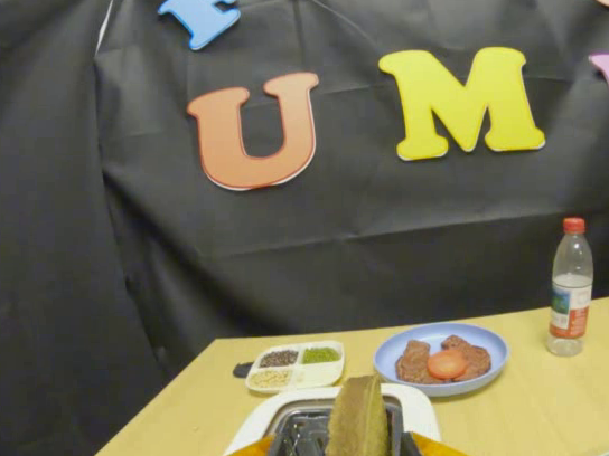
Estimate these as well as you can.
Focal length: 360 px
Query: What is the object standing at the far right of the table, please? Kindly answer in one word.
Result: Bottle
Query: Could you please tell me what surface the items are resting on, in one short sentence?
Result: They are resting on a light yellowish-tan table.
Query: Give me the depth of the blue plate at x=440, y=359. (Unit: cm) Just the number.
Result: 45.9
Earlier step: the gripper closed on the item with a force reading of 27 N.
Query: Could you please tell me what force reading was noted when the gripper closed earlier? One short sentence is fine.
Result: The force reading was 27 N.
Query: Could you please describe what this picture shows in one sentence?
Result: A gripper holds a brownish, bread-like item over a white-rimmed object on a table, with a blue plate of food, a sectioned white dish and a bottle nearby, in front of a black backdrop with colorful letters.
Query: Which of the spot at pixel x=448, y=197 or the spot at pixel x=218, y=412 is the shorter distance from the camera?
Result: spot at pixel x=218, y=412
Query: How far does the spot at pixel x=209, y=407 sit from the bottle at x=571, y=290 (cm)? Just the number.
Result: 57.3
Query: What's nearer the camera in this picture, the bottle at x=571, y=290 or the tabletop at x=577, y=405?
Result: tabletop
